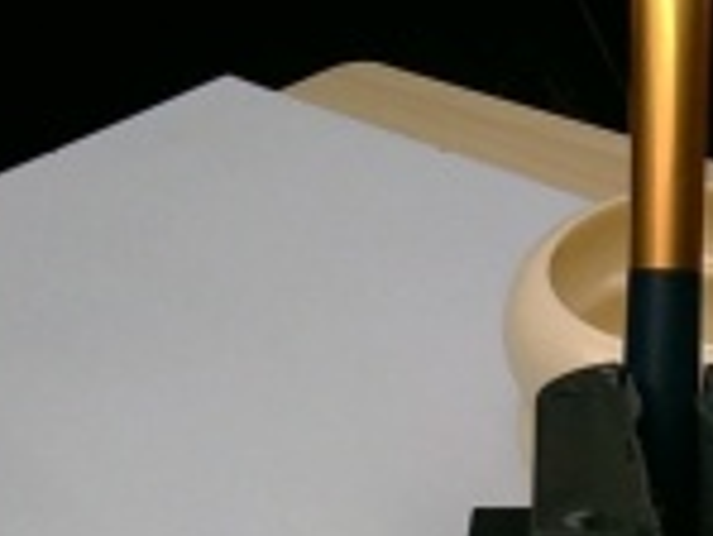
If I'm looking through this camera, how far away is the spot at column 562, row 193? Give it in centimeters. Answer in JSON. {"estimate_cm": 49.7}
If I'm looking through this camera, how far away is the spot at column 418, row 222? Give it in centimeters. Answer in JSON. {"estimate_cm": 50.3}
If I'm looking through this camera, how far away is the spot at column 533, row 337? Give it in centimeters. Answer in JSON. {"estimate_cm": 25.0}
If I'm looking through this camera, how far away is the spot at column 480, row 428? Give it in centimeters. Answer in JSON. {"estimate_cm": 36.6}
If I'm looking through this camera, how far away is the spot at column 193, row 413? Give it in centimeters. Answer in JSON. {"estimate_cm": 41.2}
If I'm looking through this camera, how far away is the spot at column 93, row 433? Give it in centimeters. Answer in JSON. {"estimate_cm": 41.6}
